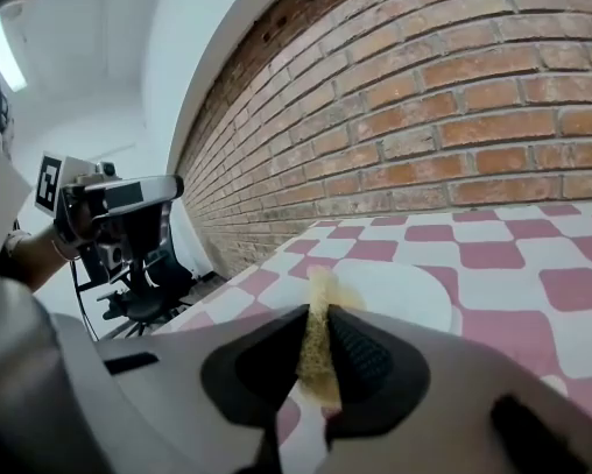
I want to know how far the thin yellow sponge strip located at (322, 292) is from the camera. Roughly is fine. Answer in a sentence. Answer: The thin yellow sponge strip located at (322, 292) sits 5 in from the camera.
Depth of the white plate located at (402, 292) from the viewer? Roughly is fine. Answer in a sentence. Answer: Measured from the camera, the white plate located at (402, 292) is 7 in away.
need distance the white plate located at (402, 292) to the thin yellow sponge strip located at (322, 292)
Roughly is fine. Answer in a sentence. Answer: A straight line from the white plate located at (402, 292) to the thin yellow sponge strip located at (322, 292) would be 5 in long.
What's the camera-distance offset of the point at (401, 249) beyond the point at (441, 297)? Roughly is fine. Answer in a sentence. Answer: Relative to the point at (441, 297), the point at (401, 249) is further back by 4 in.
